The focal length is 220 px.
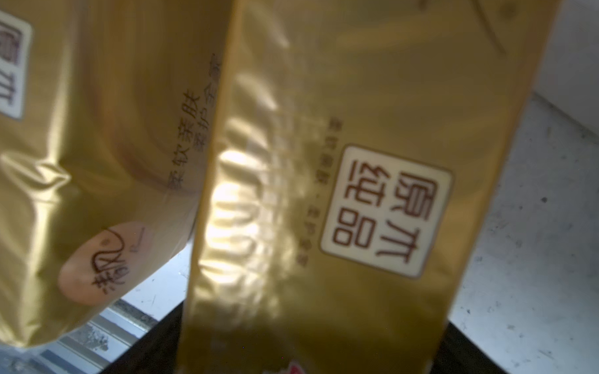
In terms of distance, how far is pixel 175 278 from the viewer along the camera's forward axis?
154 millimetres

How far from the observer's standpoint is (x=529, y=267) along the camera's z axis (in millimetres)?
132

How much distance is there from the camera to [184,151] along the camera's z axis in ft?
0.328

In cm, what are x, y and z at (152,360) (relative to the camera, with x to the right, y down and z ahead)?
(-4.6, 5.0, 6.9)

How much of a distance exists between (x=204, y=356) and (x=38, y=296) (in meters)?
0.062

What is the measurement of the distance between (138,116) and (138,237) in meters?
0.048

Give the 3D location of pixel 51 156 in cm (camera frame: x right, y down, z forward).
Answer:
(-7.3, -0.8, 6.4)

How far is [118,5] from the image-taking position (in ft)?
0.203

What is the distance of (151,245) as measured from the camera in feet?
0.339

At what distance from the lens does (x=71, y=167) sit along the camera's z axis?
6.7 cm

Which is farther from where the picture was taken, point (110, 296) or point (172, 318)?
point (110, 296)

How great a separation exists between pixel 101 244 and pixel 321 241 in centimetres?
8.3

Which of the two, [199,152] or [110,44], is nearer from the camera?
[110,44]

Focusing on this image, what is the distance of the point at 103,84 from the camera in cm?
6.6

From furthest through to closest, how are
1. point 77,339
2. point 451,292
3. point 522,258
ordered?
point 77,339 → point 522,258 → point 451,292

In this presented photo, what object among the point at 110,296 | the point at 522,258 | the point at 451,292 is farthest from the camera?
the point at 522,258

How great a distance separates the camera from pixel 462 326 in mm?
139

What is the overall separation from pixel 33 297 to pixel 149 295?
9.5cm

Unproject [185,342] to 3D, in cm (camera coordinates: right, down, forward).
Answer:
(-3.2, 4.1, 6.3)

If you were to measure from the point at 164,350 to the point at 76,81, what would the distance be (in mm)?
78

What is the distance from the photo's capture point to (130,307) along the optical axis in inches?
6.26

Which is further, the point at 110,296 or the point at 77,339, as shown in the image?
the point at 77,339

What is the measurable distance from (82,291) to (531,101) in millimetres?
227
